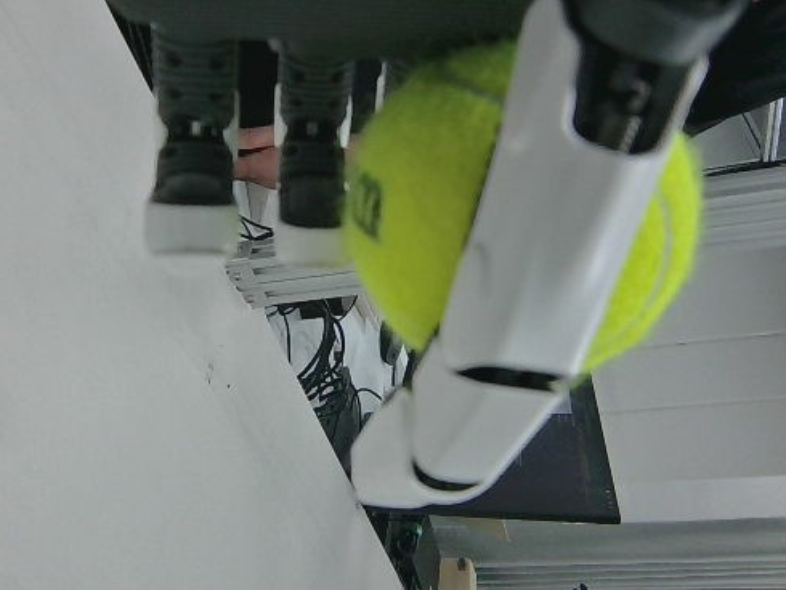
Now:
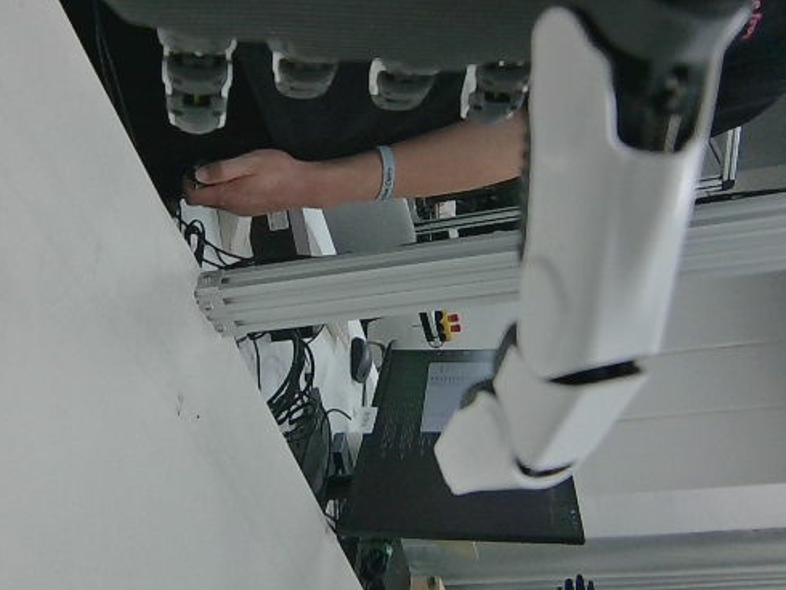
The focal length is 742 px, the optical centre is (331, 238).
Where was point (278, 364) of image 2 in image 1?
[308, 341]
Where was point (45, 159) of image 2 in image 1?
[76, 121]
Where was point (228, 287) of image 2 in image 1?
[258, 258]
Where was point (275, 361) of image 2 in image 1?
[305, 338]
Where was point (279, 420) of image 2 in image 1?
[310, 396]
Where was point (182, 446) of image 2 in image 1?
[212, 415]
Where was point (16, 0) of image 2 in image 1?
out of view
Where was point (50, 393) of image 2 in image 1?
[81, 355]
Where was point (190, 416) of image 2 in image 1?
[220, 385]
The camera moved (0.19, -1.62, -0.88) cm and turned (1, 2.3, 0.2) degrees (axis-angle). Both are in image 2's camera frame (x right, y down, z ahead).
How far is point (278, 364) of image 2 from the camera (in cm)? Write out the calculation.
Same point in image 1: (308, 341)
Lens distortion: small
With the camera's turn undone = (308, 341) rotated by (-1, -2.3, -0.2) degrees = (278, 355)
Parallax in y = 355 − 364 = -9 px, too small to triangulate
Depth ≈ 105.5 cm
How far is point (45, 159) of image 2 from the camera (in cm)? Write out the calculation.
Same point in image 1: (76, 121)
Lens distortion: small
With the camera's turn undone = (76, 121) rotated by (-1, -2.3, -0.2) degrees = (43, 134)
Parallax in y = 134 − 159 = -25 px
Pixels from centre = 134 − 238 = -104 px
Depth = (focal length × move down − pixels from centre × move ahead) ÷ parallax = (742 × (-1.62) − (-104) × (-0.88)) ÷ (-25) = (-1202.04 − 91.52) ÷ (-25) = -1293.56 ÷ (-25) = 51.7 cm
